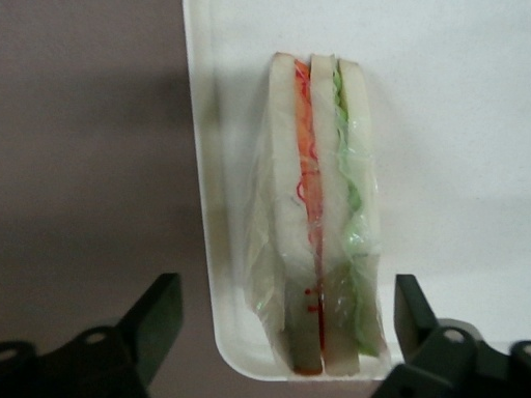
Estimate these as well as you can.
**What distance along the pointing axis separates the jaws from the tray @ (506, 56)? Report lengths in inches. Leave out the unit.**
2.8

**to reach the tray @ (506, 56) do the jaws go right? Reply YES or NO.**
YES.

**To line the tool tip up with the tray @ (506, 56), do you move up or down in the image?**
up

